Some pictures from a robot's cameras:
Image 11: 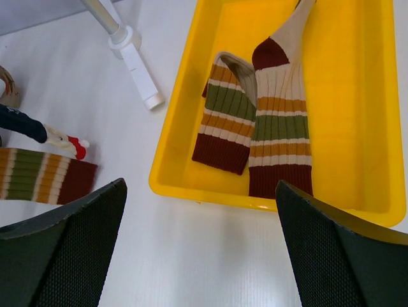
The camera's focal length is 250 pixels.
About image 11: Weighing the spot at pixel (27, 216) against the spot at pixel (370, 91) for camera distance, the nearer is the spot at pixel (370, 91).
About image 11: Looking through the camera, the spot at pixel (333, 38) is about 34.5 centimetres away.
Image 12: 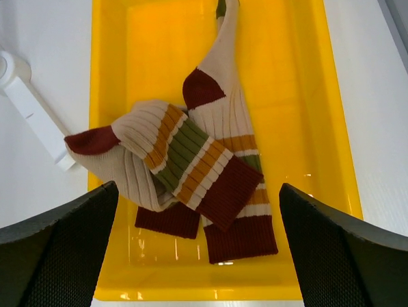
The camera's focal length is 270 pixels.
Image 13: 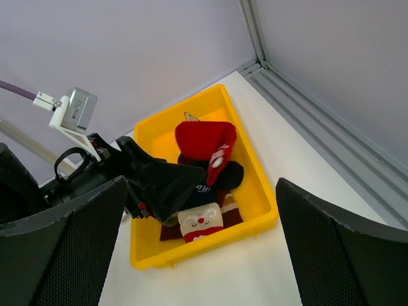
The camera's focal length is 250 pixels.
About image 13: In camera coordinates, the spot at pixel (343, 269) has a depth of 7.8 centimetres.
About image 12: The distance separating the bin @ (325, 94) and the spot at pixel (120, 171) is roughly 19.7 centimetres.
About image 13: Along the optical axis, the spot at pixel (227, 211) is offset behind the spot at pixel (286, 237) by 30.2 centimetres.
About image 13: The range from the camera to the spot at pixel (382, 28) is 32.3 centimetres.
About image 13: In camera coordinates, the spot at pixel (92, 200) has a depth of 10.6 centimetres.
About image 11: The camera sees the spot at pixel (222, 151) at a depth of 32.3 centimetres.
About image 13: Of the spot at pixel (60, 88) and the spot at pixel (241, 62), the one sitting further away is the spot at pixel (241, 62).
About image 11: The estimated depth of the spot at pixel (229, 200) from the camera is 25.1 centimetres.
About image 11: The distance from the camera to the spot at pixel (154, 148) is 37.7 centimetres.
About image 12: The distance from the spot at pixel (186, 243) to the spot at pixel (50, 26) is 36.7 centimetres.
